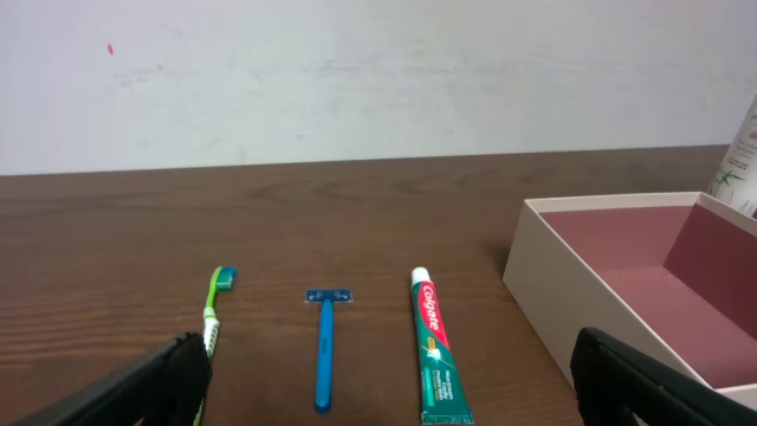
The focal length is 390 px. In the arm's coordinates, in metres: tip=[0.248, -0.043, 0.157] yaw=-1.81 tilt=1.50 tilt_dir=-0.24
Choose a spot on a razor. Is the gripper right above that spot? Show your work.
Razor: at (322, 344)
Spot straight below the gripper: below the picture
Offset right in the picture ≈ -0.035 m
Offset up in the picture ≈ 0.135 m
Picture right, in the arm's axes = (cos(yaw), sin(yaw)) = (cos(-1.81), sin(-1.81)) = (-0.237, -0.972)
Picture up, in the arm's axes = (-sin(yaw), cos(yaw)) = (0.972, -0.237)
Move = offset right × picture right + offset up × picture up = -0.035 × (-0.237, -0.972) + 0.135 × (0.972, -0.237) = (0.140, 0.002) m
Target = tip + move = (0.248, -0.043) + (0.140, 0.002) = (0.388, -0.041) m
Distance to move = √(0.140² + 0.002²) = 0.140 m
Lined up (within 0.02 m)? 0.140 ≥ 0.02, so no
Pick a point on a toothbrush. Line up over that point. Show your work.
Toothbrush: at (211, 329)
Spot straight below the gripper: below the picture
Offset right in the picture ≈ -0.127 m
Offset up in the picture ≈ 0.152 m
Picture right, in the arm's axes = (cos(yaw), sin(yaw)) = (cos(-1.81), sin(-1.81)) = (-0.237, -0.972)
Picture up, in the arm's axes = (-sin(yaw), cos(yaw)) = (0.972, -0.237)
Move = offset right × picture right + offset up × picture up = -0.127 × (-0.237, -0.972) + 0.152 × (0.972, -0.237) = (0.178, 0.087) m
Target = tip + move = (0.248, -0.043) + (0.178, 0.087) = (0.426, 0.044) m
Distance to move = √(0.178² + 0.087²) = 0.198 m
Lined up already (within 0.02 m)? 0.198 ≥ 0.02, so no
